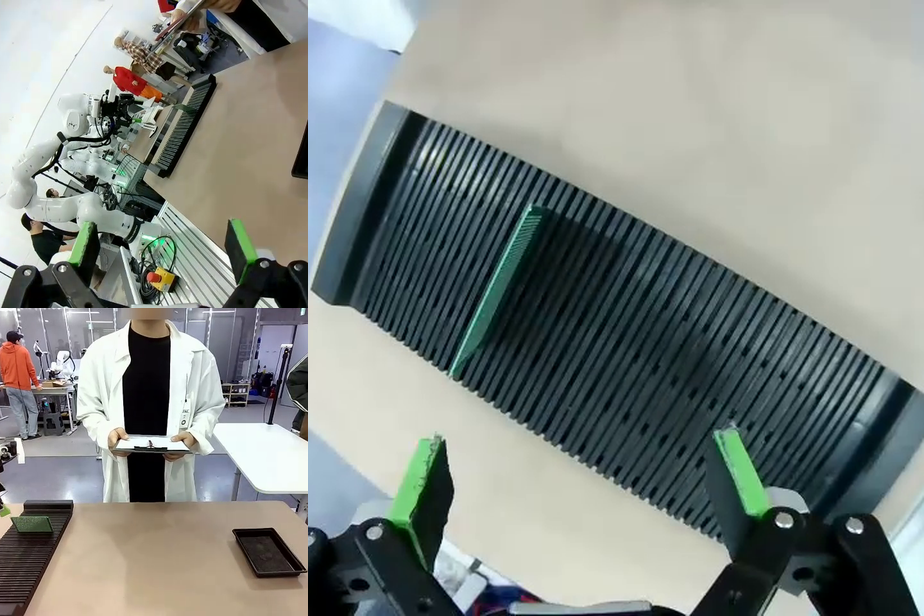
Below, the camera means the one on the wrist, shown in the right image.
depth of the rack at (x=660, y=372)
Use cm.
Its depth is about 32.1 centimeters.
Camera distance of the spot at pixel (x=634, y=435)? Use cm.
It's roughly 32.8 centimeters from the lens.
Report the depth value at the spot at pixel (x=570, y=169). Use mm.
The depth is 345 millimeters.
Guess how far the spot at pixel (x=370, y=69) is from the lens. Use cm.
Around 133.4 centimeters.
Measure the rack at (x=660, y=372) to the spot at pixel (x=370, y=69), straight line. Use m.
The distance is about 1.617 meters.
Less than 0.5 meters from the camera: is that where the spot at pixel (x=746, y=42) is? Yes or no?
Yes.
